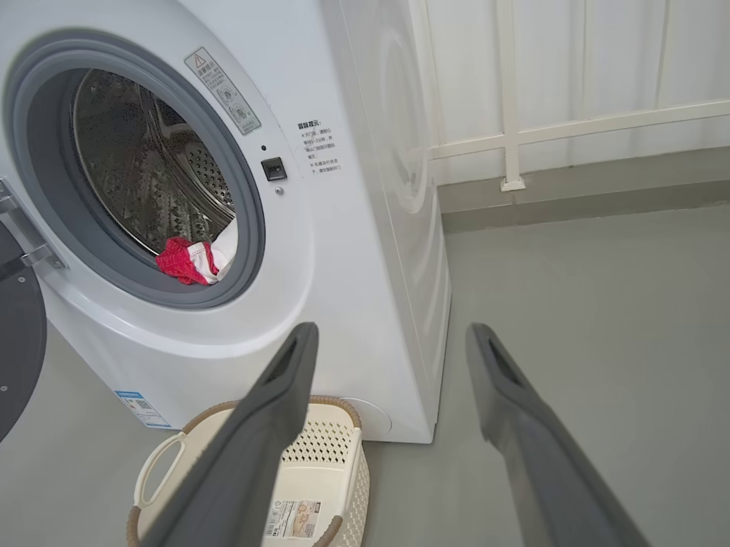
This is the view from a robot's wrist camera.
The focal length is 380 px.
1. How far is the white railing seen at 582,127 from where the picture was taken? Tell me briefly. Answer None if you can't see it.
1027 millimeters from the camera.
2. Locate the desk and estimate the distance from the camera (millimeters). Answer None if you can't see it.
None
